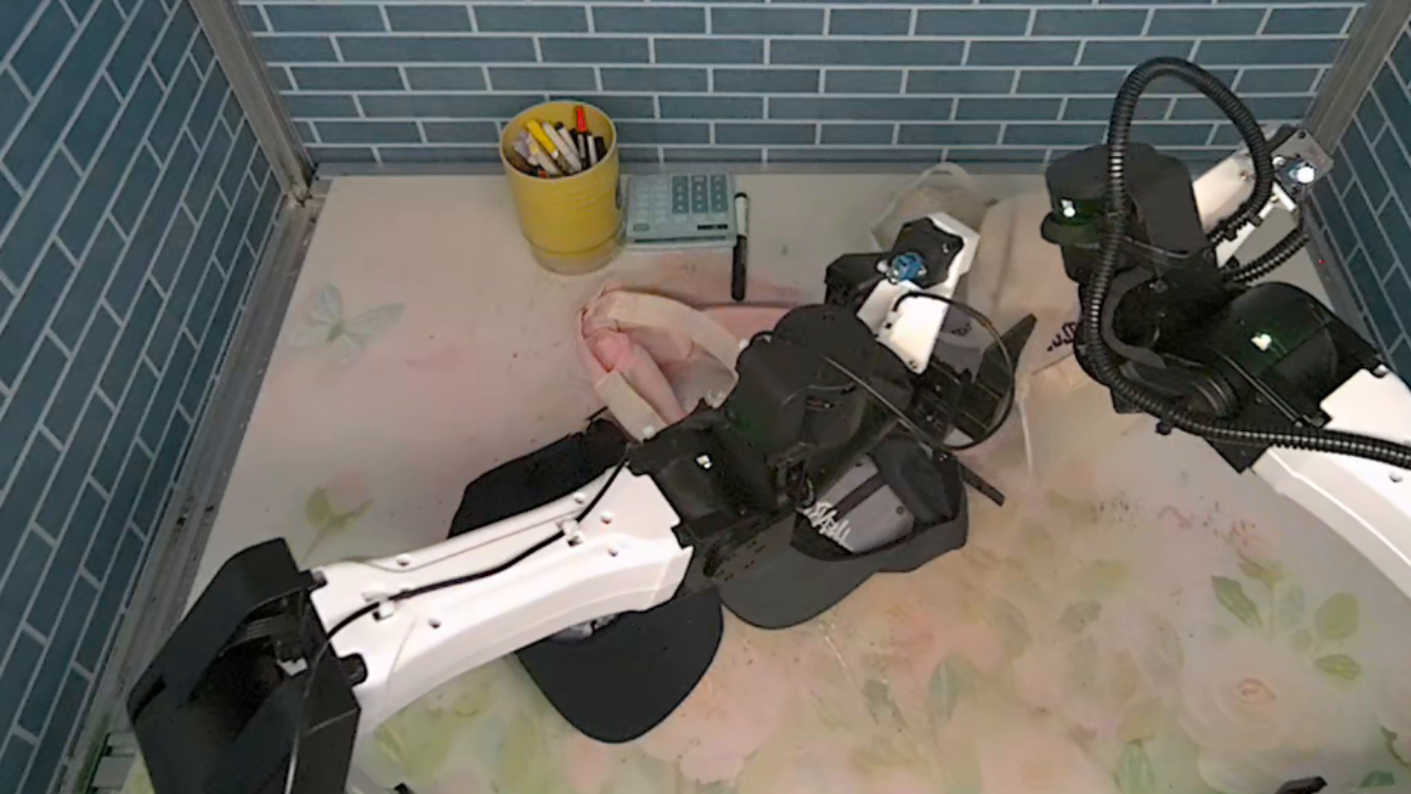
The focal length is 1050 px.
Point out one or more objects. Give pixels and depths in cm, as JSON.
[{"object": "yellow pen holder cup", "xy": [560, 156], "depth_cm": 109.7}]
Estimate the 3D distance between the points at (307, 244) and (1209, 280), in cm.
97.6
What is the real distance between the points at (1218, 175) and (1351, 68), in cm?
65.7
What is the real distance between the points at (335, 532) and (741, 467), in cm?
52.5
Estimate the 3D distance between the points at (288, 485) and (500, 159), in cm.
36.1
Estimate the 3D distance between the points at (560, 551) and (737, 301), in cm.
61.7
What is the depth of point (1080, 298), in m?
0.553
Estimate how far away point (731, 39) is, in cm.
112.8
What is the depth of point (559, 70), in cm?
117.1
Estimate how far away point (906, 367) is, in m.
0.642
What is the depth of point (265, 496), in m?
0.969
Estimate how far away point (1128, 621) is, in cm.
90.3
